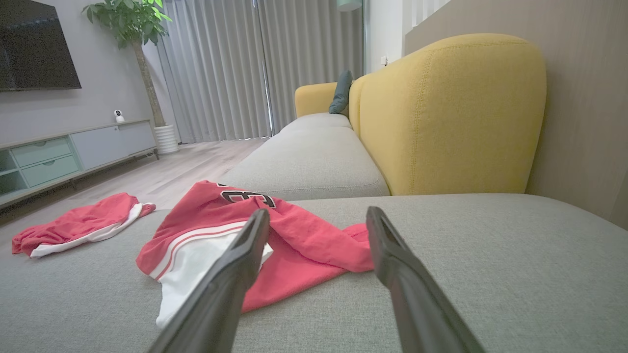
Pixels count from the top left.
> Could you estimate how far the garment seen at (304, 236) is from the camera, in m? No need to be exact. Digits only.
0.29
> Could you estimate how far the surface at (575, 286) is from the camera, in m? No need to be exact. Digits only.
0.23
> Could you estimate how far the surface at (135, 169) is from the camera, in m? No need to be exact. Digits only.
2.63
